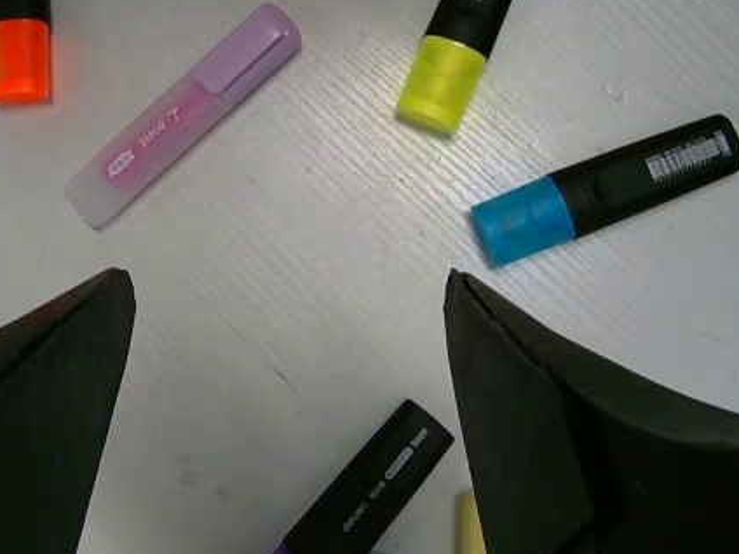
> Is the purple highlighter less than 24 cm away from the gripper tips or not? Return a boolean.
True
